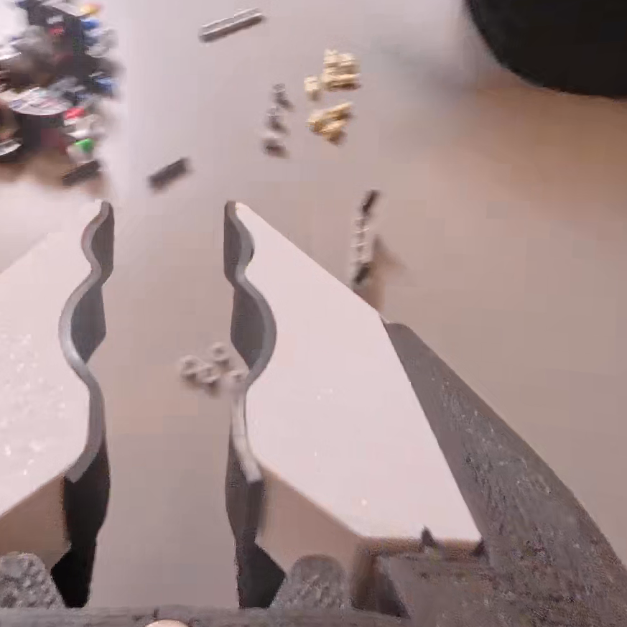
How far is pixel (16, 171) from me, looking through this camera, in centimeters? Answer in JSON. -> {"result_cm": 24.7}
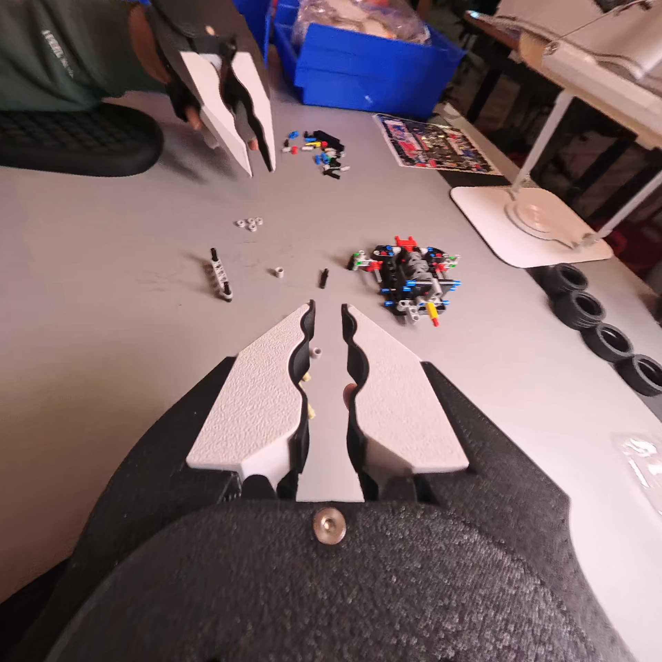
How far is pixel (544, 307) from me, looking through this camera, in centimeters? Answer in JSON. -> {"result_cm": 32.7}
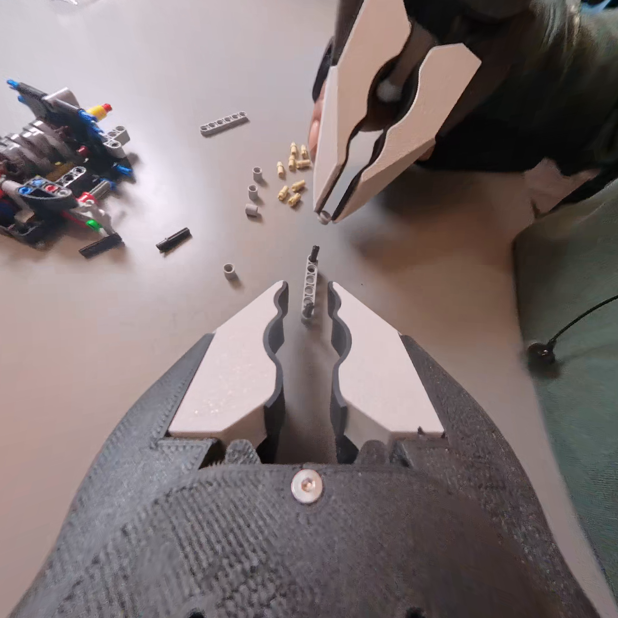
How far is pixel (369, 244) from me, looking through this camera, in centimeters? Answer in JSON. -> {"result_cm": 20.4}
